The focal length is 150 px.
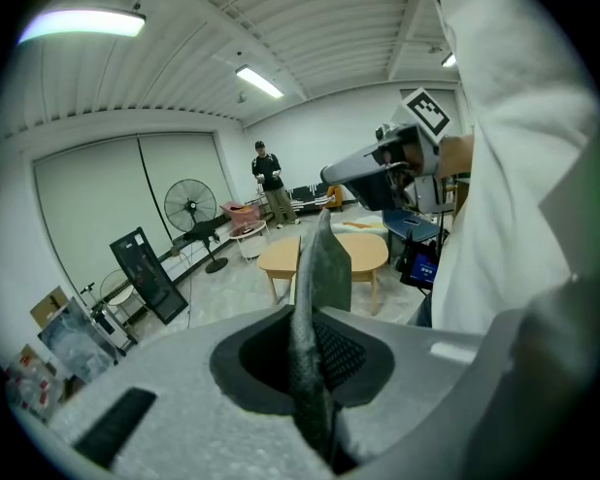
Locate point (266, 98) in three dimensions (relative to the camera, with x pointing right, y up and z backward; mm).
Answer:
(-754, 3199, -2463)

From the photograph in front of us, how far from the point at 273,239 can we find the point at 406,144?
2.62 m

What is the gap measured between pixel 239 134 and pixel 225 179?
1422 millimetres

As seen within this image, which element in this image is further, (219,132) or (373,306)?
(219,132)

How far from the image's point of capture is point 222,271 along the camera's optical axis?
6.820 feet

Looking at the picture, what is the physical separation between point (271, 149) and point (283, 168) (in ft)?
2.14

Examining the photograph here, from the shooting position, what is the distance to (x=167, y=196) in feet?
4.92

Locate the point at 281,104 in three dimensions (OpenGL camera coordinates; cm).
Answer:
(-46.1, 334.7, -279.6)

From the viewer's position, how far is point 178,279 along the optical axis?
199.5 centimetres

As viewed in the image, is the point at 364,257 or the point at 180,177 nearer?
the point at 364,257

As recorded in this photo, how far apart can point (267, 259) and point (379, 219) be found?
1.49 metres

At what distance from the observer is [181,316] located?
4.322ft

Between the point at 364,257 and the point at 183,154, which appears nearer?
the point at 364,257

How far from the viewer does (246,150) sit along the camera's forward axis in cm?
363.1

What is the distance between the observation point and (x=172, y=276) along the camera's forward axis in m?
1.91

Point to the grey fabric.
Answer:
[321, 270]

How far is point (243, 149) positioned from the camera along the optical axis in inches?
138.57

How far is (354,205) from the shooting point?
3.35m
